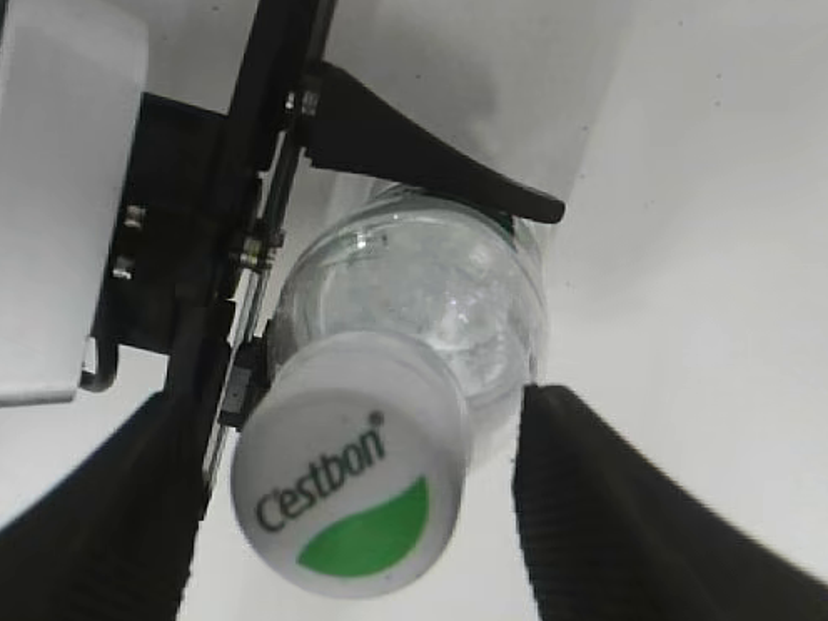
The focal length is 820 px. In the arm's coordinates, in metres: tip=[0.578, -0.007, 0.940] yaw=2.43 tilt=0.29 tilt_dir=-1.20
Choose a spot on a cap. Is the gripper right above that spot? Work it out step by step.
Cap: at (351, 464)
Going straight down, the gripper lands at: (358, 448)
Error right in the image ~ 0.002 m
Error up in the image ~ 0.003 m
Image right, in the arm's axes = (cos(yaw), sin(yaw)) = (cos(2.43), sin(2.43)) = (-0.757, 0.653)
Image up, in the arm's axes = (-sin(yaw), cos(yaw)) = (-0.653, -0.757)
Move = error right * image right + error up * image up = 0.002 * (-0.757, 0.653) + 0.003 * (-0.653, -0.757) = (-0.003, -0.001) m
New position = tip + move = (0.578, -0.007) + (-0.003, -0.001) = (0.575, -0.008) m
Length of the move = sqrt((-0.003)**2 + (-0.001)**2) = 0.003 m
Lined up (within 0.02 m)? 0.003 < 0.02, so yes
